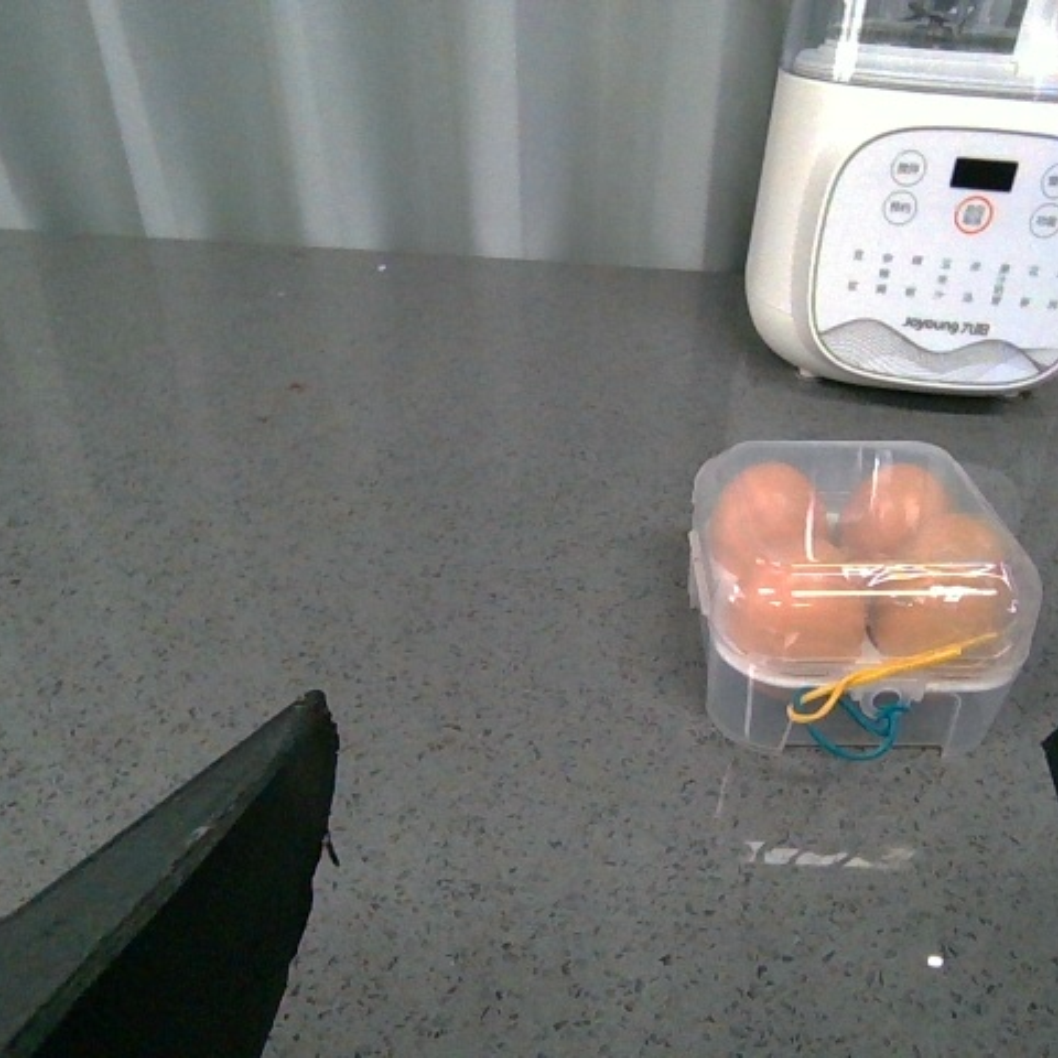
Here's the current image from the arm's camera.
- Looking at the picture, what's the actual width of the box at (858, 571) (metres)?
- Around 0.105 metres
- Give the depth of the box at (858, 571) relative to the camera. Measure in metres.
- Around 0.262 metres
